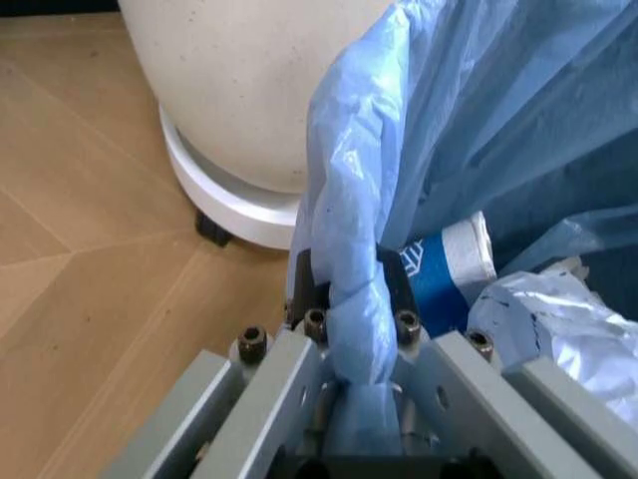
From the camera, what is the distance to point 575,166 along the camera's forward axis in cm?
17.5

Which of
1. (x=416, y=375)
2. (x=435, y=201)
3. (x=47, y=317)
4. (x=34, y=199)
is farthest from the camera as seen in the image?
(x=34, y=199)

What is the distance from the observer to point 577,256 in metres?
0.197

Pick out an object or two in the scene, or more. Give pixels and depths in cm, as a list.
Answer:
- bag [478,121]: 17.4 cm

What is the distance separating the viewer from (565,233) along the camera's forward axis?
0.198 metres

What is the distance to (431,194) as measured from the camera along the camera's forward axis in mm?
203

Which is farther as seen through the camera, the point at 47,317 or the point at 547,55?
the point at 47,317

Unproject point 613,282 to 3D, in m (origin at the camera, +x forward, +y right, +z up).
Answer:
(0.192, 0.178, -0.019)

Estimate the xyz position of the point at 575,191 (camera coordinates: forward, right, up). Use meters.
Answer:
(0.185, 0.150, 0.022)

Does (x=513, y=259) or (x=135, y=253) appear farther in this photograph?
(x=135, y=253)

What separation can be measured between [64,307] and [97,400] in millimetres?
112

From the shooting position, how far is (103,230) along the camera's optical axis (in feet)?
1.574

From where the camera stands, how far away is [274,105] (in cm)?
27.8

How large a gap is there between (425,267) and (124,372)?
15.50 inches

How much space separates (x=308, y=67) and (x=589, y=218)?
0.202m

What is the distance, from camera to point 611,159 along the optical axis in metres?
0.167

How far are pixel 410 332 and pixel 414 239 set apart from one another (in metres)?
0.131

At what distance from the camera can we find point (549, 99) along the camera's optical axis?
0.161m
